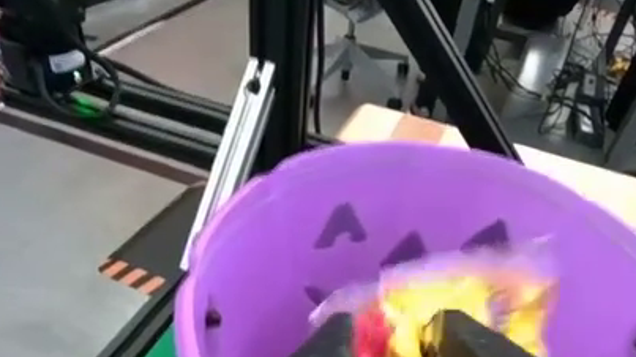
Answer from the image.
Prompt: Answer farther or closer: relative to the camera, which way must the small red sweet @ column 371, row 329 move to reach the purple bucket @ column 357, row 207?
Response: Farther

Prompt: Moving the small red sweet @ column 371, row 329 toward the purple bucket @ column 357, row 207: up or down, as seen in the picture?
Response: Up

